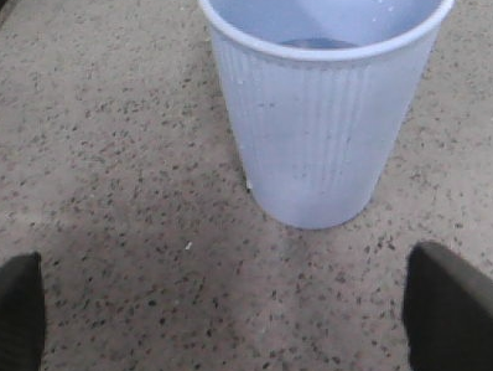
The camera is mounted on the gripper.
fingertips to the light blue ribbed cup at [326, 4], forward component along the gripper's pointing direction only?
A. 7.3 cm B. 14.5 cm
B

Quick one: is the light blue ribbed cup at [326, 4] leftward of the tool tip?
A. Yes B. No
B

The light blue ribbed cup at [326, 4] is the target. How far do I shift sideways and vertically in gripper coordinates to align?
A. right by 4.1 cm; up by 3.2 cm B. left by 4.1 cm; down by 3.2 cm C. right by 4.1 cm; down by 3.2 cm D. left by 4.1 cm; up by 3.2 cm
A

